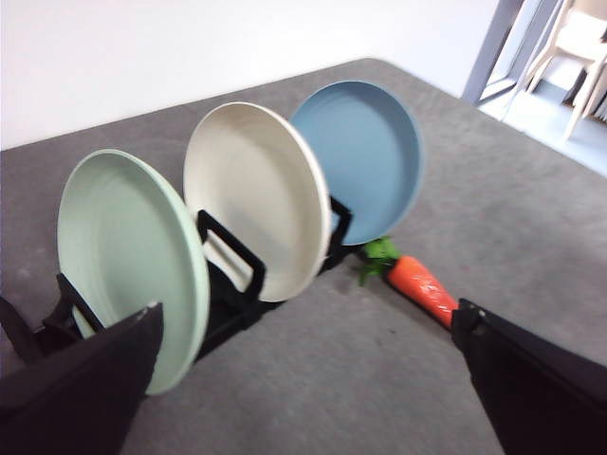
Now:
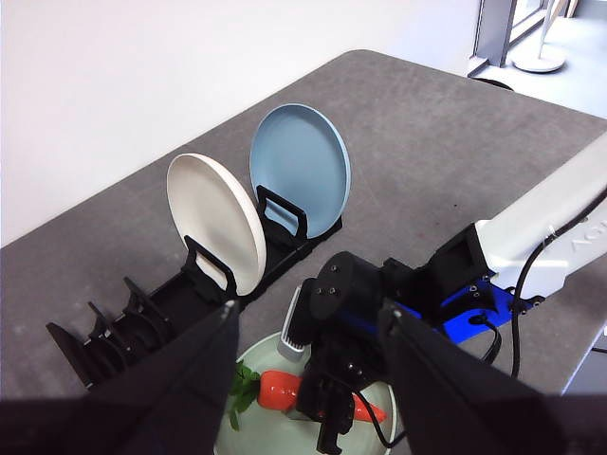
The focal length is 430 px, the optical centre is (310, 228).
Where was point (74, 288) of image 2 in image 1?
[19, 248]
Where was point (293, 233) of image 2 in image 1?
hidden
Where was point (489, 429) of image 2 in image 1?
on the gripper
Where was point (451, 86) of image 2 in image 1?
[476, 119]
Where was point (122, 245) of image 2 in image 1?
hidden
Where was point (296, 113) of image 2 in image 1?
[358, 93]
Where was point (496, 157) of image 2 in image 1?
[530, 200]
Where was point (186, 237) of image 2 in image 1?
[200, 211]
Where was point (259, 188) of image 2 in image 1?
hidden
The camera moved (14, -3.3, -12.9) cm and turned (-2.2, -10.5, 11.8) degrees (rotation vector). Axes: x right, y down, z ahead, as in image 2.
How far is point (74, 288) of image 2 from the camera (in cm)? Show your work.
In image 1: (19, 248)
Lens distortion: small
Corrected for the turn = (19, 248) rotated by (2.2, 10.5, -11.8) degrees = (130, 276)
Parallax in x = 130 - 74 = 56 px
Pixels from centre = 130 - 310 = -180 px
Depth = (focal length * move right - pixels from centre * move ahead) / parallax = (430 * 14 - (-180) * (-12.9)) / 56 = (6020 - 2322) / 56 = 3698 / 56 = 66.0 cm
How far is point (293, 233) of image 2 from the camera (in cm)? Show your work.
In image 1: hidden, so can't triangulate
Estimated depth ≈ 65.5 cm
